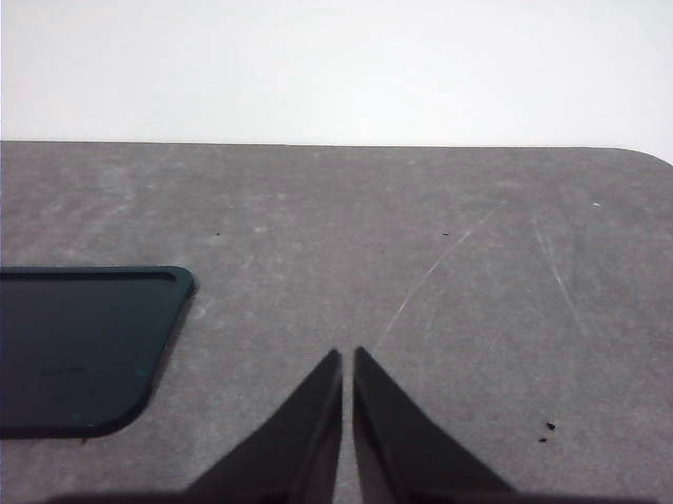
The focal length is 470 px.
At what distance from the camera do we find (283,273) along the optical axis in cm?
39.8

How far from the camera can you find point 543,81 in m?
0.652

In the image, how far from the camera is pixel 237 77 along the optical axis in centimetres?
63.9

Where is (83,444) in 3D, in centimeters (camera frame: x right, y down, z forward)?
(-13.7, 10.2, 24.9)

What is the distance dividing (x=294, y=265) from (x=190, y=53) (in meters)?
0.380

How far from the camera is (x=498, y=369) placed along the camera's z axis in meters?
0.307

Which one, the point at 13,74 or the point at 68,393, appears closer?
the point at 68,393

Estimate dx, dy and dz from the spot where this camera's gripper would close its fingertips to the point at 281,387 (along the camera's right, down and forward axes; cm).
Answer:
(-4.0, 5.4, 16.4)

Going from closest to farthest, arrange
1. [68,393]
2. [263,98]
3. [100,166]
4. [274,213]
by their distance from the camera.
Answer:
[68,393] → [274,213] → [100,166] → [263,98]

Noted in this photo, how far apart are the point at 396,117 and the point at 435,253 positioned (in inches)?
12.03

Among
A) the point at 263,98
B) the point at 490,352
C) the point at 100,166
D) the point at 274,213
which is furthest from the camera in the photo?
the point at 263,98

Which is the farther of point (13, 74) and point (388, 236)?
point (13, 74)

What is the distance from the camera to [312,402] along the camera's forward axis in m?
0.092

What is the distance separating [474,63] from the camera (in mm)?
638

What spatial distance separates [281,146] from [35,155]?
1.053ft

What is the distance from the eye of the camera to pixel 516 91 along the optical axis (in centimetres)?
65.8

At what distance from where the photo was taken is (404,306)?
1.190 feet

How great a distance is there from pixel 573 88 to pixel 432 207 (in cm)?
31.2

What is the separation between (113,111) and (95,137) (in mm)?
48

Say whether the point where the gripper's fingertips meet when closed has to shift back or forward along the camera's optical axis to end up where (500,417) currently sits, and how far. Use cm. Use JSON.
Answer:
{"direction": "forward", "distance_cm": 15.0}

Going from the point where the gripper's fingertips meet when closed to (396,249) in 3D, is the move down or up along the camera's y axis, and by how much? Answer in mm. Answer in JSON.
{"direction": "up", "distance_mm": 31}

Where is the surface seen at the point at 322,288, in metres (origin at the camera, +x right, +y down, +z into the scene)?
(-0.018, 0.030, 0.381)

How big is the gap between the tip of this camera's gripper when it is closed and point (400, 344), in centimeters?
20.7

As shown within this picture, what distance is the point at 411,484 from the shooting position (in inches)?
2.65

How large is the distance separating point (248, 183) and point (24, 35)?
35.7cm

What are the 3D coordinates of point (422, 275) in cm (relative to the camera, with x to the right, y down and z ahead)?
(6.5, 2.1, 40.1)

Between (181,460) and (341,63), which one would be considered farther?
(341,63)
